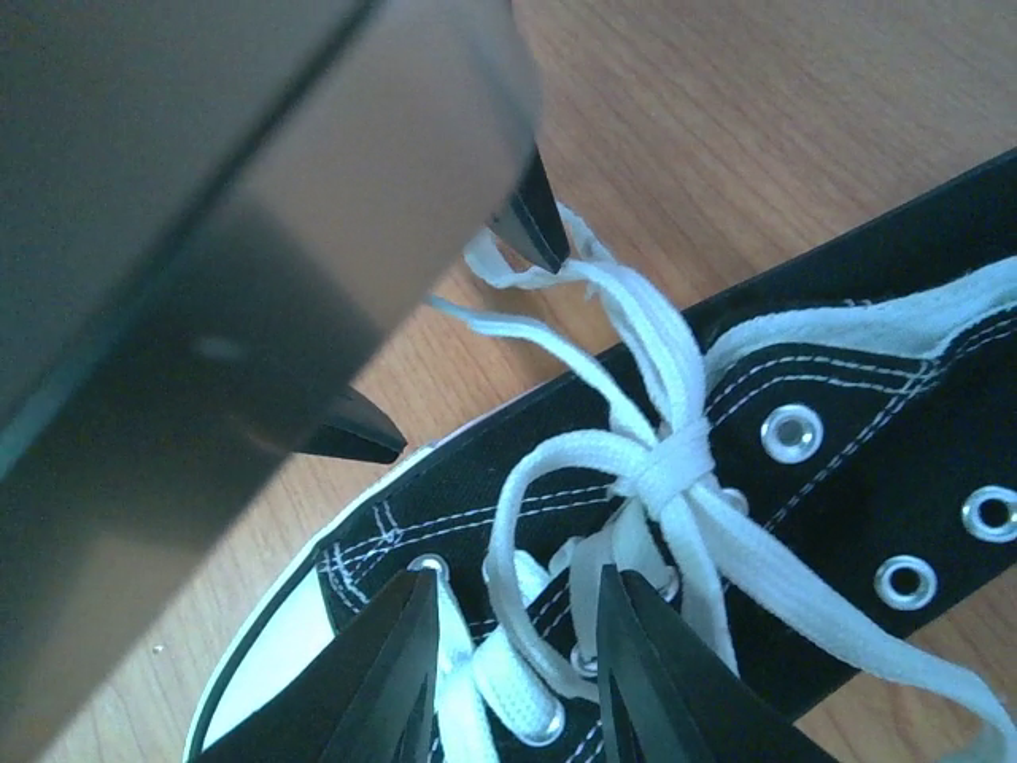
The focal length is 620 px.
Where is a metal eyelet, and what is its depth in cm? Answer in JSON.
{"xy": [792, 429], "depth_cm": 9.9}
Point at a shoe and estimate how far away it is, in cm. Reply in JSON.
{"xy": [803, 477], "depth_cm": 10.2}
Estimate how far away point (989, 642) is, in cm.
12.1
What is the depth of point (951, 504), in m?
0.099
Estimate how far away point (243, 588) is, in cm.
18.3
